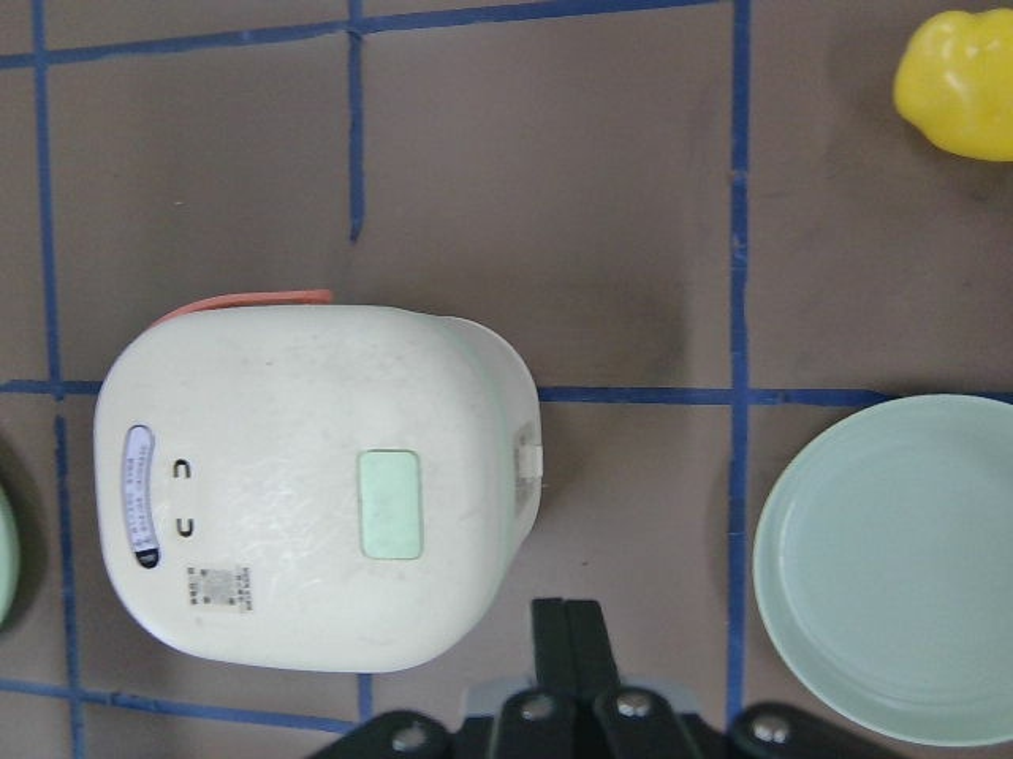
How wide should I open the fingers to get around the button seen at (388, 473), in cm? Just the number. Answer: 2.5
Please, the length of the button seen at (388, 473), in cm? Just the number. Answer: 4.4
